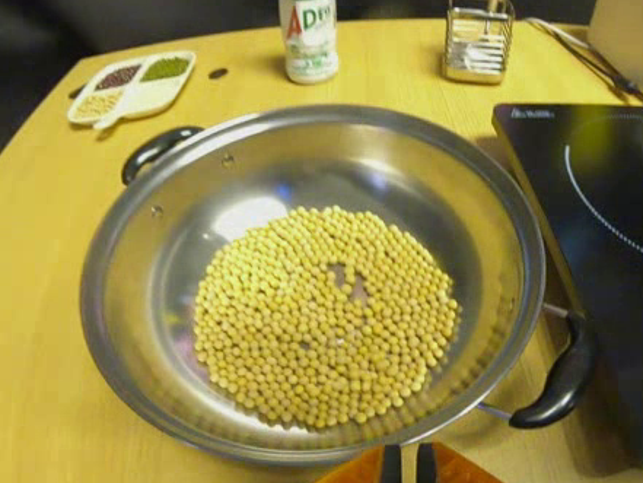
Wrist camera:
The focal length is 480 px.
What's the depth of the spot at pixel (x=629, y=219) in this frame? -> 0.277 m
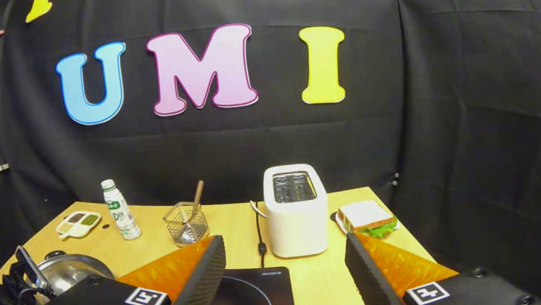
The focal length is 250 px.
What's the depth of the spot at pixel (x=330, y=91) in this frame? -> 0.860 m
